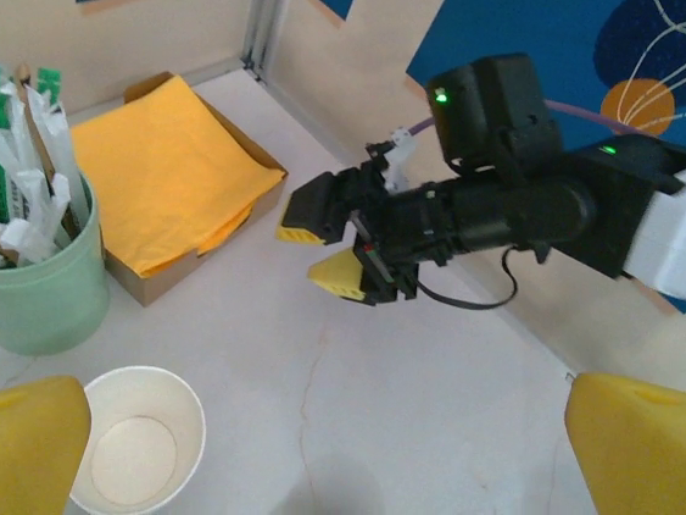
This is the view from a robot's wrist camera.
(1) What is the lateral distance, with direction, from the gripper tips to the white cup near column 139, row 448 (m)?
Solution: Best guess: 0.141 m to the left.
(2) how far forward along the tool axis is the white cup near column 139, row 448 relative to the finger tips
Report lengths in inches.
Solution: Roughly 7.3 in ahead of the tips.
